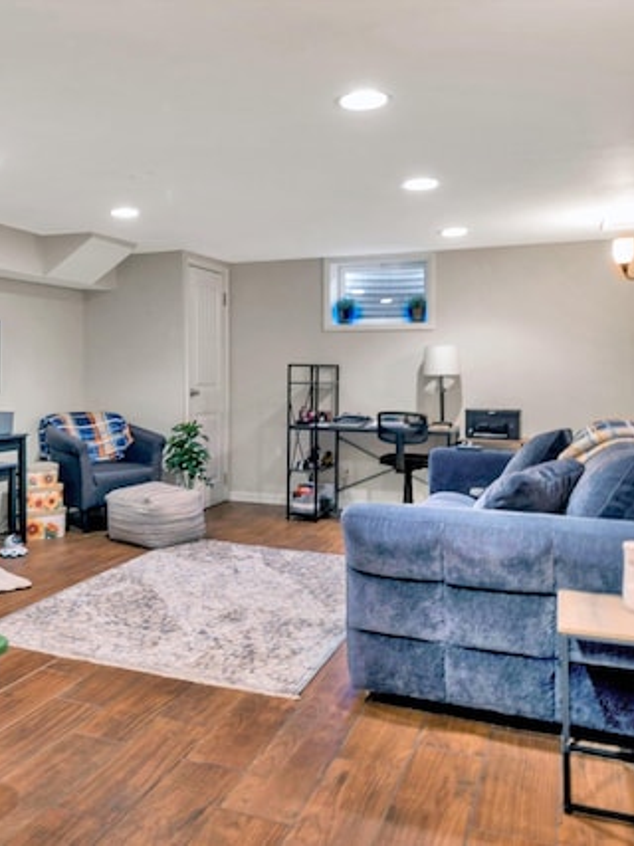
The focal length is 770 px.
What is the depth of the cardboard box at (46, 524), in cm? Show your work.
Edge pixels: (26, 524), (66, 524)
True size ~ 28.3 cm
Size in the image = 66 - 26 = 40 px
Depth = focal length * true size / size in the image = 770 * 28.3 / 40 = 544.8 cm
